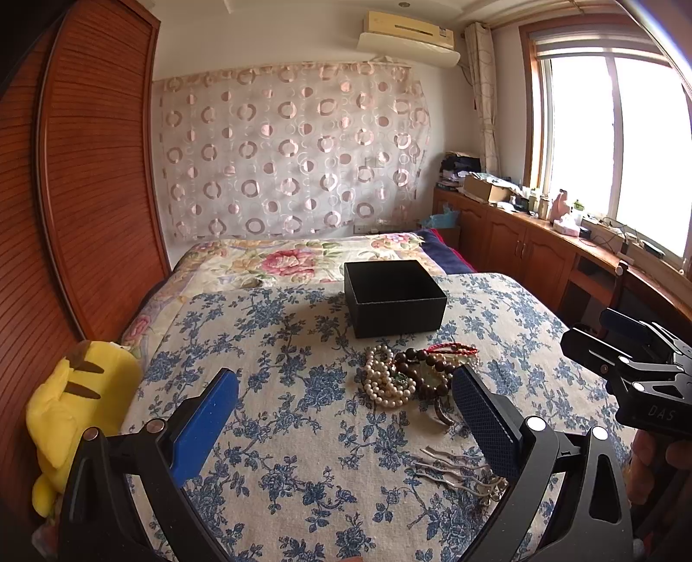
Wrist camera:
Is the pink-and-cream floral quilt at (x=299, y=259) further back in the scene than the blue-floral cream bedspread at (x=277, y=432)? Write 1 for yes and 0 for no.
1
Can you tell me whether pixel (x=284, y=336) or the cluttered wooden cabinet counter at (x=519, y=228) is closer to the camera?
pixel (x=284, y=336)
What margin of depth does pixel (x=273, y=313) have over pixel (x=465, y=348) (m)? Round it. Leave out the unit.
0.09
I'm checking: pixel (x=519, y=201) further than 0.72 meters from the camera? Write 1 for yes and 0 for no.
1
